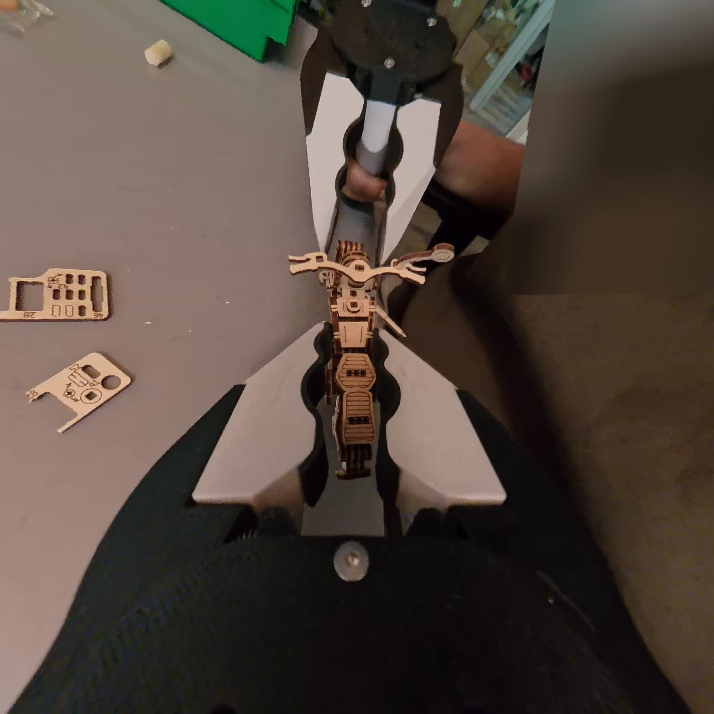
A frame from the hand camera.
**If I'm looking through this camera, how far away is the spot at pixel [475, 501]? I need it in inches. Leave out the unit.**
2.5

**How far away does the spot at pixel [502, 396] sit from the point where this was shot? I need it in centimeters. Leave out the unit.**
20.8

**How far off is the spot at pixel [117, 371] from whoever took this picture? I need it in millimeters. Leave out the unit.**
142

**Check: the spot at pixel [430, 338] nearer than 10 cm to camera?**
nope

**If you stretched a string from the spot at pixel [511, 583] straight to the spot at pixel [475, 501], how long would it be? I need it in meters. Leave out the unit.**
0.017

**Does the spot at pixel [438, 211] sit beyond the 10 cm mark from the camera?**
yep

